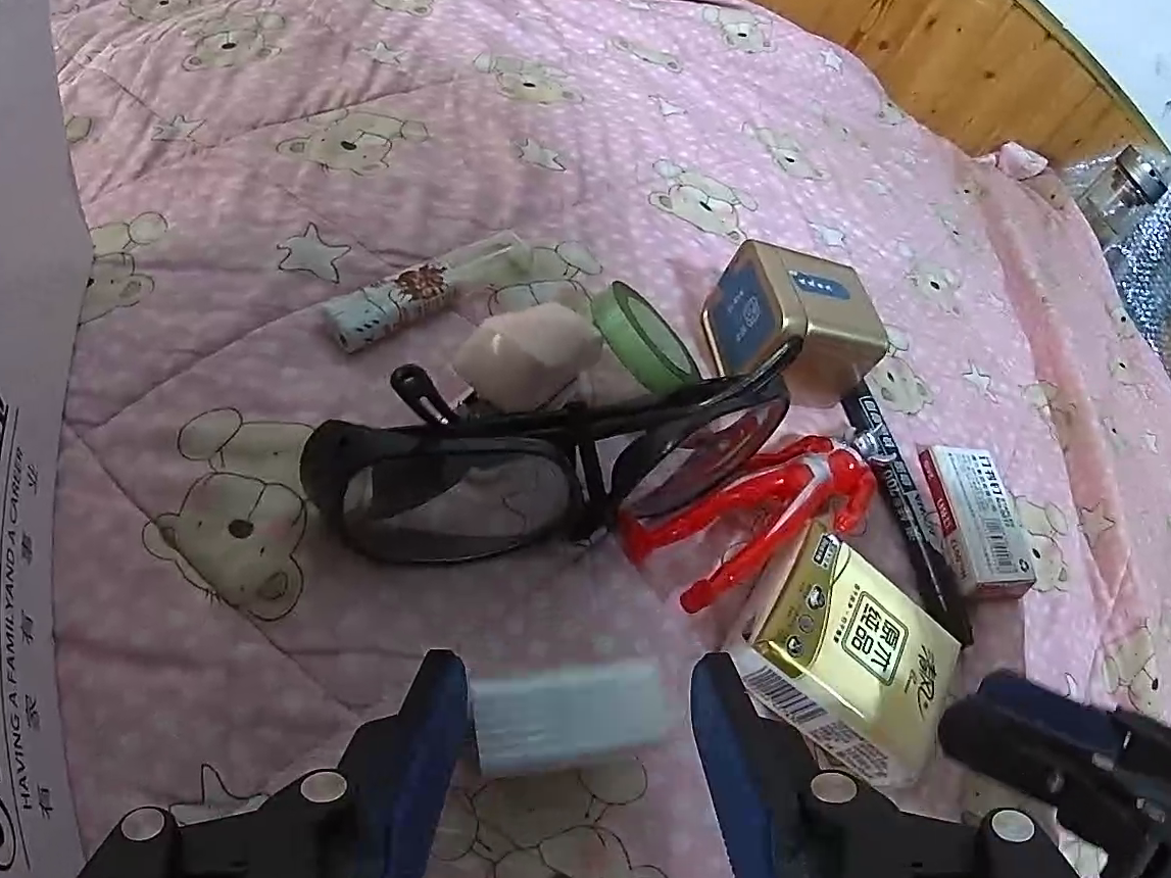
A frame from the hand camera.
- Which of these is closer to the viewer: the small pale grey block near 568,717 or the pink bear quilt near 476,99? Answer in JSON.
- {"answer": "small pale grey block"}
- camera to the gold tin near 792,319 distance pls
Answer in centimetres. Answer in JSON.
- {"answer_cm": 19.6}
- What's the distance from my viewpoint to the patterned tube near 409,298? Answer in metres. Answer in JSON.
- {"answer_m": 0.195}
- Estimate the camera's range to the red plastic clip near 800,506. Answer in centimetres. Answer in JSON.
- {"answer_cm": 19.2}
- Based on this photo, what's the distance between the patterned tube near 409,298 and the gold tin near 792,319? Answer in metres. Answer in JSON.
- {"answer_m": 0.128}
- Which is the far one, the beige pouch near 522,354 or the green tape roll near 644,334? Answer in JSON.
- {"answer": "green tape roll"}
